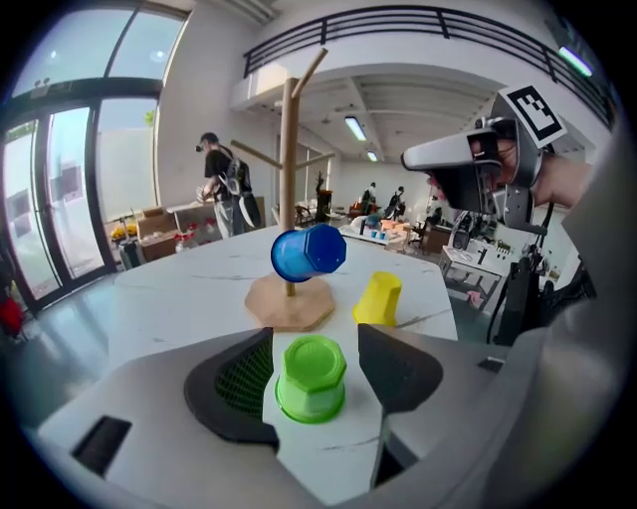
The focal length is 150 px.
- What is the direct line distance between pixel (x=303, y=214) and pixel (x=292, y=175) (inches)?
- About 181.4 in.
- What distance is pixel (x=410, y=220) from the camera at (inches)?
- About 203.1 in.
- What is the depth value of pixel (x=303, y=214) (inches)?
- About 182.8 in.
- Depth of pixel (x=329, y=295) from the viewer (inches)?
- About 10.5 in.
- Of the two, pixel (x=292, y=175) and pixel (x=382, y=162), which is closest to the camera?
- Pixel (x=292, y=175).
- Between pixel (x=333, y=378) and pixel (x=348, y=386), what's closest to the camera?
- Pixel (x=333, y=378).
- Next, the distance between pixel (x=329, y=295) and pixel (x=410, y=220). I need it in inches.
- About 245.2 in.
